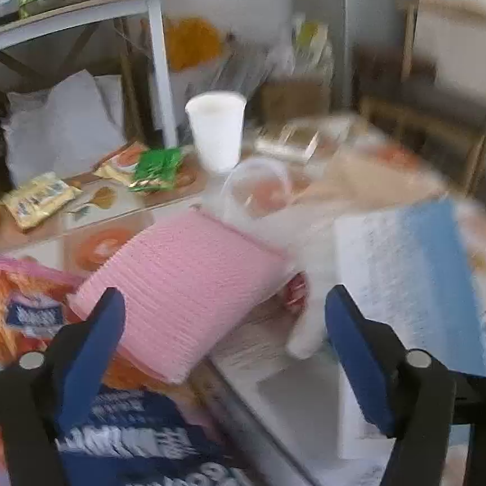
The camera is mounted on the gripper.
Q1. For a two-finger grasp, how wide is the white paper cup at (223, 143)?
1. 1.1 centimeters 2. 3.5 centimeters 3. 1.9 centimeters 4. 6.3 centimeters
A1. 4

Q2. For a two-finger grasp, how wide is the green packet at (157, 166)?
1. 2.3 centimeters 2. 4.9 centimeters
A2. 2

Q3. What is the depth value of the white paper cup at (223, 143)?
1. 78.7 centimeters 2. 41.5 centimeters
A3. 2

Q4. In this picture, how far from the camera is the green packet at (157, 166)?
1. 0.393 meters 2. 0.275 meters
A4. 1

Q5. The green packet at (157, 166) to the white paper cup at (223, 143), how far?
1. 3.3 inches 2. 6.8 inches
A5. 1

